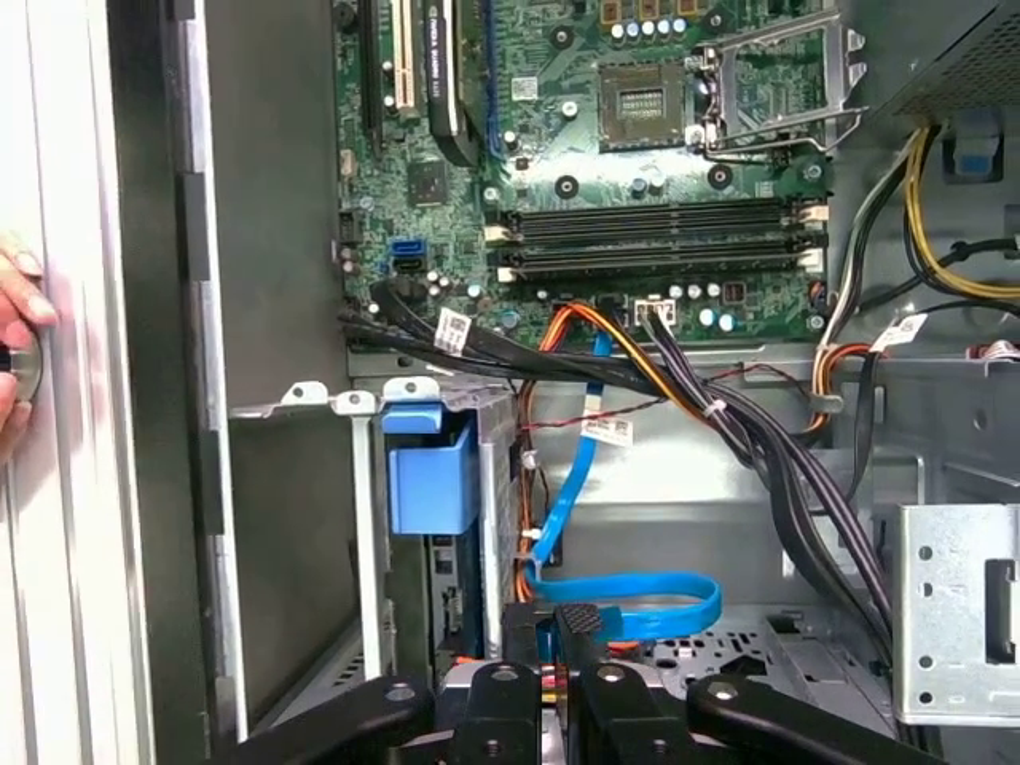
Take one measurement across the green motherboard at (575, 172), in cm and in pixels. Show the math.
True size ≈ 24.6 cm
Opposite edges: (340, 172), (831, 172)
Size in pixels = 831 − 340 = 491 px
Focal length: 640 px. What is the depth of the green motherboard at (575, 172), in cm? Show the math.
Distance = focal length × true size / size in pixels = 640 × 24.6 / 491 = 32.1 cm
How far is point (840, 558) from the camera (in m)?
0.232
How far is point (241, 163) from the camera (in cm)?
22.9
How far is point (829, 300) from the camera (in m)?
0.304
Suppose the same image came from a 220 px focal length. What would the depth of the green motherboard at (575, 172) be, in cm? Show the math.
Distance = focal length × true size / size in pixels = 220 × 24.6 / 491 = 11.0 cm
